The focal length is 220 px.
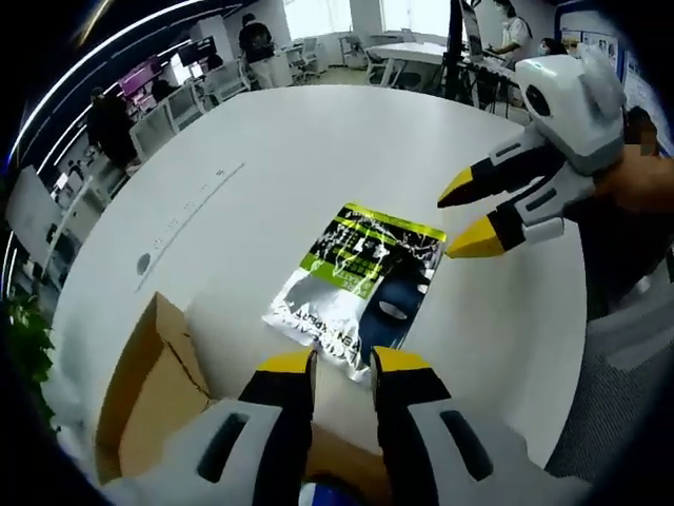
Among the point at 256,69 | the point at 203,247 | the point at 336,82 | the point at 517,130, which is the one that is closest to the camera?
the point at 203,247

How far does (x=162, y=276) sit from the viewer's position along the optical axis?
0.231 meters

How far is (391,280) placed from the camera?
0.196m

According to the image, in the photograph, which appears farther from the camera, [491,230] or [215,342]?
[215,342]

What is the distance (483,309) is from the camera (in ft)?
0.563

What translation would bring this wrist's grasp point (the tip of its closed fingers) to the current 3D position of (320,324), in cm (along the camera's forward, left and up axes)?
(5.8, 1.8, -1.2)

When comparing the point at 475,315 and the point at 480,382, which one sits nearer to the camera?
the point at 480,382

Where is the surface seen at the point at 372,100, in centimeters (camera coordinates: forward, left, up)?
(43.7, -6.4, 35.4)

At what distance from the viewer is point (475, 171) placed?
160mm

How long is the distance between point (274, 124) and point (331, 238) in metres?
0.354

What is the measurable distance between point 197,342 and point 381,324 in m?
0.188

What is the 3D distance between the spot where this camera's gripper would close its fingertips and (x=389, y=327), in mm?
65

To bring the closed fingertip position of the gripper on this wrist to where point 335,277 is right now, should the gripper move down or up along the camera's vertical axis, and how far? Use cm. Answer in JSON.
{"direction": "up", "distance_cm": 2.6}

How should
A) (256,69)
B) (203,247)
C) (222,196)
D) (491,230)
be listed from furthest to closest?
(256,69) > (222,196) > (203,247) > (491,230)

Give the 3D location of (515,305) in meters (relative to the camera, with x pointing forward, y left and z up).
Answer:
(0.167, -0.168, -0.054)

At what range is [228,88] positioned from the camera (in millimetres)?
2066

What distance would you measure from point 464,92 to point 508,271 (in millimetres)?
1923

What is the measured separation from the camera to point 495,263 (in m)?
0.194

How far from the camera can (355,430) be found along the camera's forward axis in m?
0.132

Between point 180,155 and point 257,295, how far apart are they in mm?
532

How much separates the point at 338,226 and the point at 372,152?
0.492 feet

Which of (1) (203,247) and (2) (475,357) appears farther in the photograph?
(1) (203,247)

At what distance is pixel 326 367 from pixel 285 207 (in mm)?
190

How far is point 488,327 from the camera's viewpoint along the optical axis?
0.162m

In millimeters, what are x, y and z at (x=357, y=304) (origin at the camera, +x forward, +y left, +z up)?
(187, -11, -46)

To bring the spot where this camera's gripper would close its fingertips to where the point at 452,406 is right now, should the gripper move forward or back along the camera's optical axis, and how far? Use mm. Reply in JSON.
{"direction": "back", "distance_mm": 70}

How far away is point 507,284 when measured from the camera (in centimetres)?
18.0
